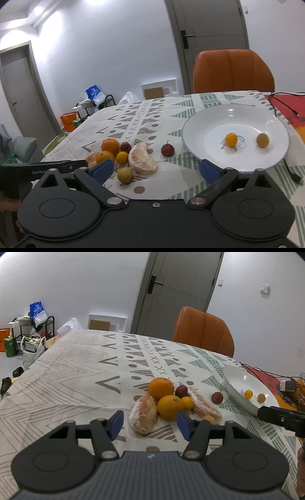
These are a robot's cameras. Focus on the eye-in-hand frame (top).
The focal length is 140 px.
the plate seen at (192, 122) depth from viewpoint: 28.6cm
range to the small yellow fruit seen at (125, 175): 22.1cm
estimated 3D distance, the small yellow fruit seen at (125, 175) to the point at (119, 134): 16.6cm
